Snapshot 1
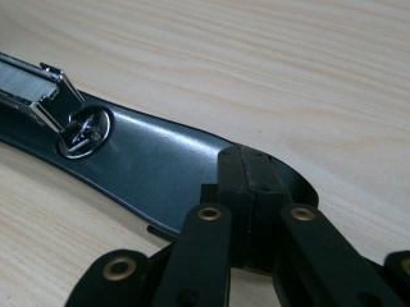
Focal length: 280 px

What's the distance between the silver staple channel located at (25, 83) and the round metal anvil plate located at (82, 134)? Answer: 30mm
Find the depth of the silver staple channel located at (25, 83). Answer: 110mm
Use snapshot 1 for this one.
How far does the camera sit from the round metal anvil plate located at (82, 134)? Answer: 128mm
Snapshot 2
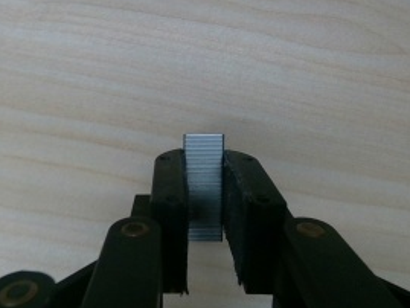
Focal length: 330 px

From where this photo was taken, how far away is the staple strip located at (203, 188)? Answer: 100mm
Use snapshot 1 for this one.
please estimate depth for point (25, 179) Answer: 139mm
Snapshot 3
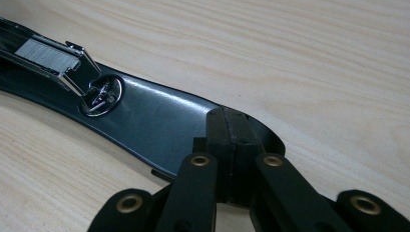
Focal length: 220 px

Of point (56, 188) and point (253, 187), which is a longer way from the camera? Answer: point (56, 188)
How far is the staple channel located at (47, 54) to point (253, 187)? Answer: 114mm
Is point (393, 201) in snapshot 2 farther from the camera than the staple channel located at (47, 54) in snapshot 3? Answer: yes
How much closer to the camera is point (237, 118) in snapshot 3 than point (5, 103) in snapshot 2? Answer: 30mm
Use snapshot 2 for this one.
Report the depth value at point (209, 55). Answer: 125mm
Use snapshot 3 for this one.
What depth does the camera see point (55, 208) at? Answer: 117mm
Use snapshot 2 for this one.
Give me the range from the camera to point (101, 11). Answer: 122mm
